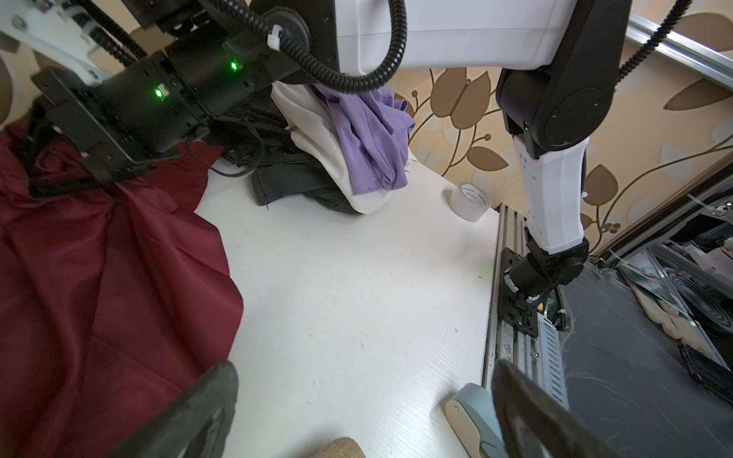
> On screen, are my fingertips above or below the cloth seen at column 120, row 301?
The fingertips appear below the cloth seen at column 120, row 301 in the picture.
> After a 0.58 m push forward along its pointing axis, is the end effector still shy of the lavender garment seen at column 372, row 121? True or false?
false
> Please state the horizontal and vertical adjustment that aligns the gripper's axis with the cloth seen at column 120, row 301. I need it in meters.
It's 0.242 m left and 0.088 m down.
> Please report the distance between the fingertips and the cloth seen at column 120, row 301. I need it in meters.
roughly 0.292 m
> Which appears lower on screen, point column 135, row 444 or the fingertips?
In the picture, point column 135, row 444 appears lower than the fingertips.
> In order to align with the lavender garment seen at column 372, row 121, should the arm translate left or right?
My answer: right.
